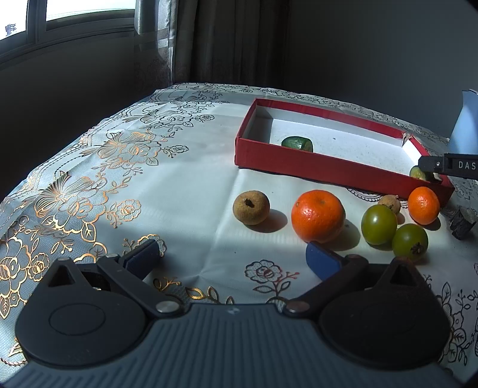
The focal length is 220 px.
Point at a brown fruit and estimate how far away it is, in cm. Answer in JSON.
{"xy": [251, 206], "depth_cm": 16.8}
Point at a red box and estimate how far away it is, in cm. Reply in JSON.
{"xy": [256, 154], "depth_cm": 23.2}
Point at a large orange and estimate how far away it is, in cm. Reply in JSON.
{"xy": [317, 217], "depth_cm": 15.2}
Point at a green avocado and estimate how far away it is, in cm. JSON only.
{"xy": [301, 140], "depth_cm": 24.7}
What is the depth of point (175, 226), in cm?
17.3
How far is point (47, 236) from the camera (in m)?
0.142
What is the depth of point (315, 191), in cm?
17.2
